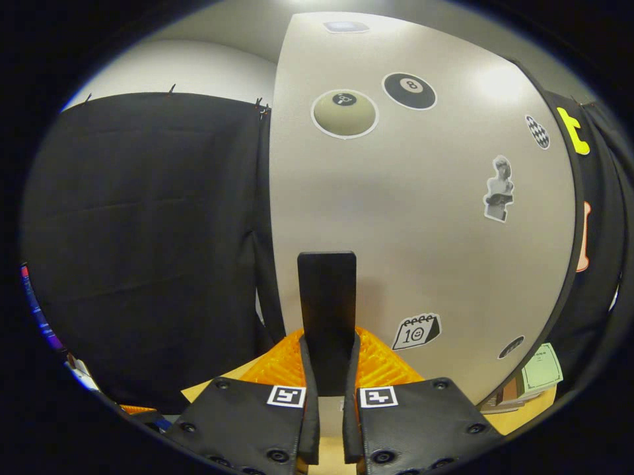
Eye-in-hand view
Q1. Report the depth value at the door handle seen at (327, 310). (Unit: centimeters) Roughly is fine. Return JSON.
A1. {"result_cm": 11}

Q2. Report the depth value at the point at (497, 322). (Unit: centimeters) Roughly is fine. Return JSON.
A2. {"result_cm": 14}

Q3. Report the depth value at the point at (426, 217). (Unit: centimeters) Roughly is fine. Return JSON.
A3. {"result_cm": 14}

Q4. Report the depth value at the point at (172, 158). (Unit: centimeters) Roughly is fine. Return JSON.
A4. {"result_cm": 43}

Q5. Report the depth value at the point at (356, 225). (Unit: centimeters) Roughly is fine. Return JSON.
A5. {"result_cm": 15}

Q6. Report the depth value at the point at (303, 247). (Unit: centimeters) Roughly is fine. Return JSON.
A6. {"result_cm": 15}

